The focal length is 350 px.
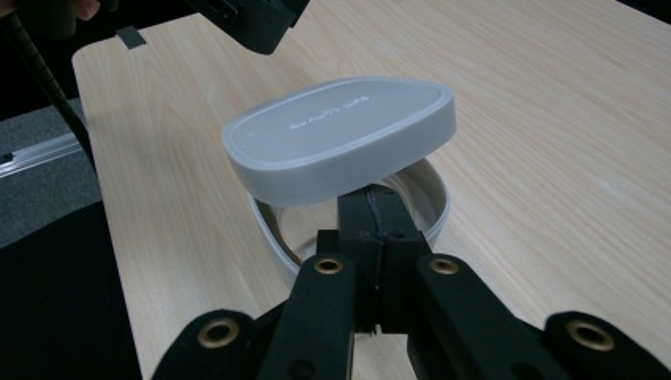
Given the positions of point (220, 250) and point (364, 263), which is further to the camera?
point (220, 250)

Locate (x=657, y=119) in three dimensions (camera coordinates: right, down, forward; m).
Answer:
(0.283, -0.061, 0.300)

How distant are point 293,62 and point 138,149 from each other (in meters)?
0.171

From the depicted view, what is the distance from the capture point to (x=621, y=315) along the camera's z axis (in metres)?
0.206

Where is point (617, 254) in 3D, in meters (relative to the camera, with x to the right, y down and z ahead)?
(0.189, 0.043, 0.228)

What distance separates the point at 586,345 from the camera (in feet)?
0.178

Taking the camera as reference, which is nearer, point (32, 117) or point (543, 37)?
point (543, 37)

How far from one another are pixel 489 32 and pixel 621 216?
241 millimetres

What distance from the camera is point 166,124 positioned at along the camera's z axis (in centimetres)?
30.9

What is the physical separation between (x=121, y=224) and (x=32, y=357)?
0.132 m

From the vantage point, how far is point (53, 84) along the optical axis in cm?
27.6

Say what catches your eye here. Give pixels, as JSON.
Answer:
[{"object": "lid", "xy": [341, 133]}]

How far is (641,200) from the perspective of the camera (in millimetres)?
252

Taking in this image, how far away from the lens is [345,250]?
3.15 inches

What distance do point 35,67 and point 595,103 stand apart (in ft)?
1.535

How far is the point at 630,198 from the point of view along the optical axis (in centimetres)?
25.3

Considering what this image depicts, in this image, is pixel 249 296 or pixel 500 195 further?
pixel 500 195

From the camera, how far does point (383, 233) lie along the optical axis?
8.1 centimetres
